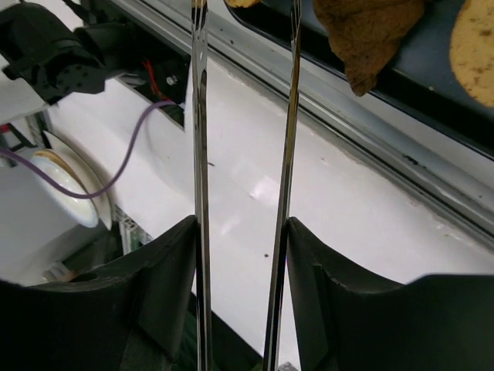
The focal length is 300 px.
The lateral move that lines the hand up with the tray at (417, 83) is 129 mm right.
